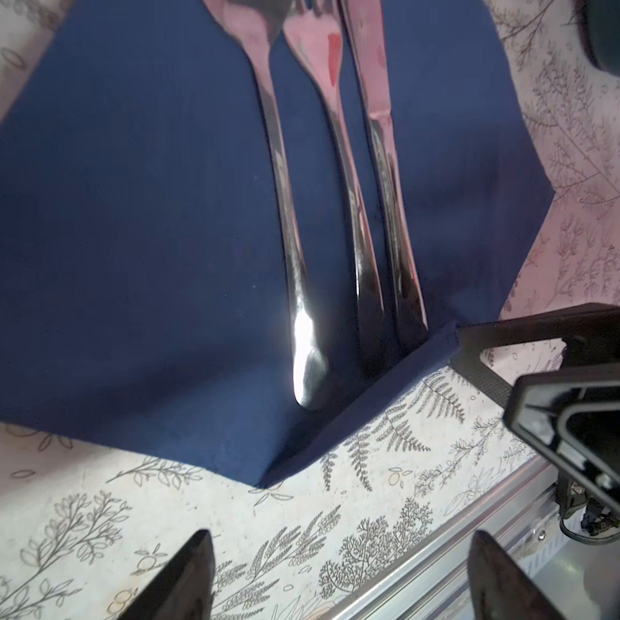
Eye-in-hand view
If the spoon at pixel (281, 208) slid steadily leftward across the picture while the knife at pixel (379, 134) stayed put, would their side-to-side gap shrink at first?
No.
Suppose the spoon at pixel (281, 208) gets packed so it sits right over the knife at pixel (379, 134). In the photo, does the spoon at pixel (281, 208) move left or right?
Right.
